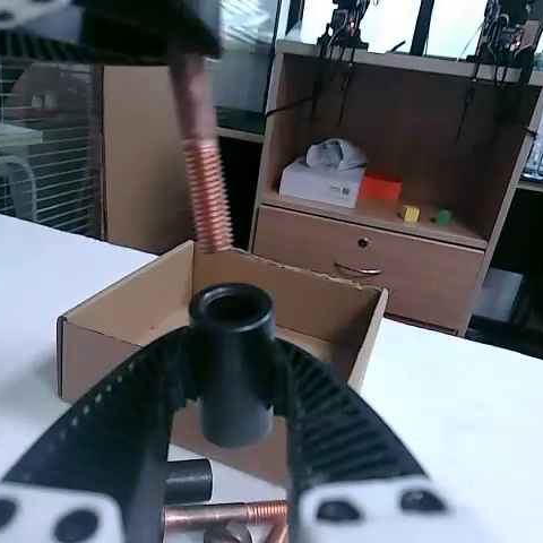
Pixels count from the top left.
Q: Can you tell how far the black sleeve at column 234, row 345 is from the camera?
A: about 0.118 meters
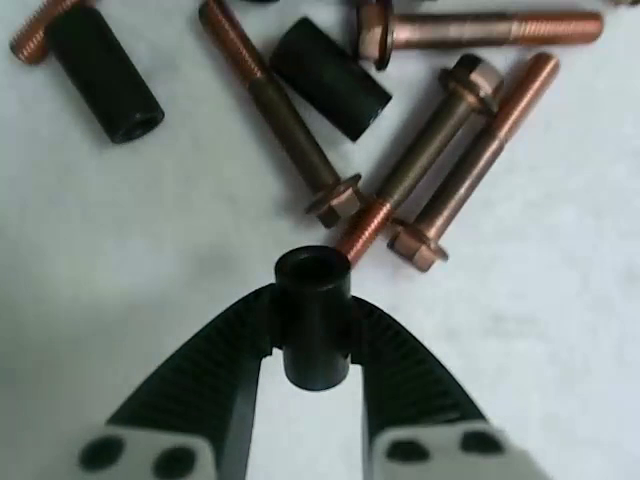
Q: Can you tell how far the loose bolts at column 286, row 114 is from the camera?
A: about 0.136 meters
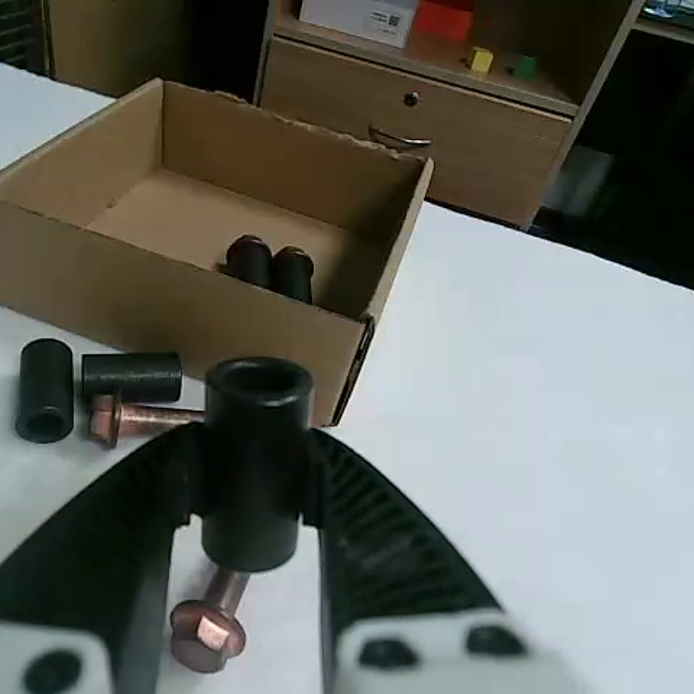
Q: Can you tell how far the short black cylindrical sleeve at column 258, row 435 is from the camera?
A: about 0.120 meters
